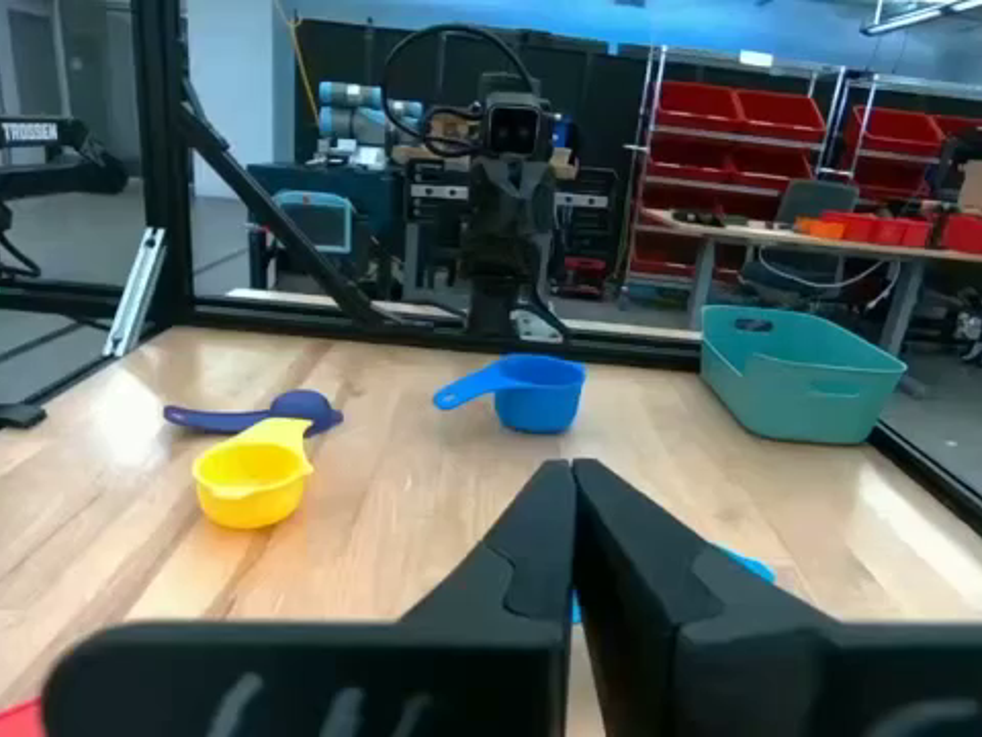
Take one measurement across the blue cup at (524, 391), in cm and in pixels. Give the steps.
Physical size ≈ 9.8 cm
Edge pixels: (464, 377), (577, 404)
Apparent size = √((577 - 464)² + (404 - 377)²) = 116 px
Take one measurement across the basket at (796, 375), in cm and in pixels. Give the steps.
Physical size ≈ 17.7 cm
Edge pixels: (703, 367), (894, 386)
Apparent size = √((894 - 703)² + (386 - 367)²) = 192 px
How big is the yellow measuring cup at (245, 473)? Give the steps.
Physical size ≈ 6.7 cm
Edge pixels: (195, 476), (311, 470)
Apparent size = √((311 - 195)² + (476 - 470)²) = 116 px
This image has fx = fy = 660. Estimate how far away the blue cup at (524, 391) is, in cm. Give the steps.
Depth = focal length × physical size / apparent size = 660 × 9.8 / 116 = 55.8 cm
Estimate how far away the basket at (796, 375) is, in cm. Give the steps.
Depth = focal length × physical size / apparent size = 660 × 17.7 / 192 = 60.8 cm
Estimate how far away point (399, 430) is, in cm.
54.0
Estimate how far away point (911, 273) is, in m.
3.344
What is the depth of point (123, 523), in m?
0.385
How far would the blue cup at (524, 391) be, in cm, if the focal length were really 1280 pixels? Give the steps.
Depth = focal length × physical size / apparent size = 1280 × 9.8 / 116 = 108.1 cm
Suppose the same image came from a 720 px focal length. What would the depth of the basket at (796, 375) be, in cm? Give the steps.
Depth = focal length × physical size / apparent size = 720 × 17.7 / 192 = 66.4 cm
